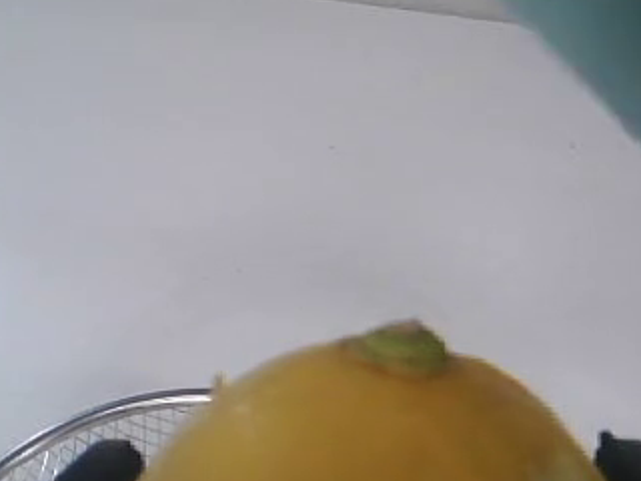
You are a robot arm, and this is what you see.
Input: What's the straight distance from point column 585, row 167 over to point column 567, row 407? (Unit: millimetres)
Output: 167 mm
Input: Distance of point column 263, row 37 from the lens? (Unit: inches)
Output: 25.7 in
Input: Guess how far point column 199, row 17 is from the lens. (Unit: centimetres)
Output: 67.4 cm
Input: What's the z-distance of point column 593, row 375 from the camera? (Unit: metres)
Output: 0.435 m
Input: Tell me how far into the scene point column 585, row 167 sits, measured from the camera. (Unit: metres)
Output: 0.540 m
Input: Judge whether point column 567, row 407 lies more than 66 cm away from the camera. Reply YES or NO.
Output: NO
